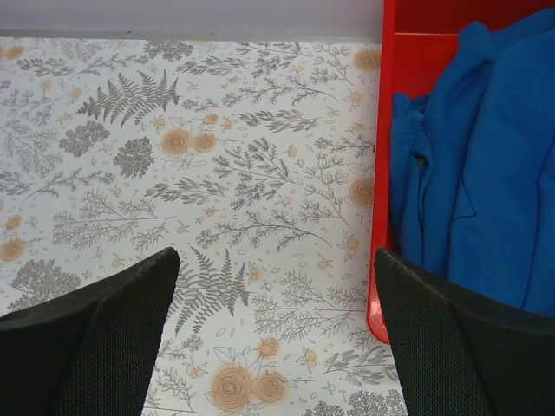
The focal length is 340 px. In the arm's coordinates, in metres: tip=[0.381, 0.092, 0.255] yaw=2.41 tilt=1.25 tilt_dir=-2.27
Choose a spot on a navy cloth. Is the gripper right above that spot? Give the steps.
Navy cloth: pixel (473, 194)
Going straight down, the gripper lands at: (301, 310)
Error right in the image ≈ 0.163 m
Error up in the image ≈ 0.092 m
Image right, in the arm's axes = (cos(yaw), sin(yaw)) = (cos(2.41), sin(2.41)) = (-0.744, 0.668)
Image up, in the arm's axes = (-sin(yaw), cos(yaw)) = (-0.668, -0.744)
Move = error right × image right + error up × image up = 0.163 × (-0.744, 0.668) + 0.092 × (-0.668, -0.744) = (-0.183, 0.040) m
New position = tip + move = (0.381, 0.092) + (-0.183, 0.040) = (0.198, 0.132) m
Distance to move = √((-0.183)² + 0.040²) = 0.187 m
Lined up (within 0.02 m)? 0.187 ≥ 0.02, so no
